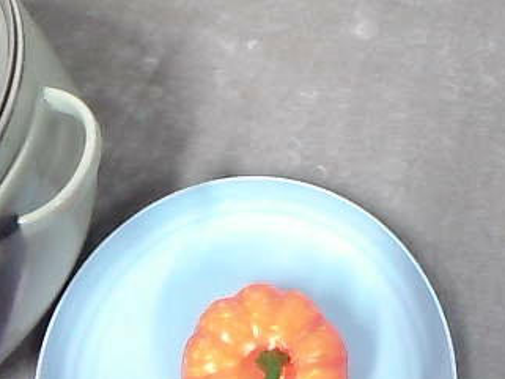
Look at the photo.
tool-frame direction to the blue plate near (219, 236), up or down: Down
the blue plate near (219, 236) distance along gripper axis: 0.224 m
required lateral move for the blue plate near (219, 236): Left
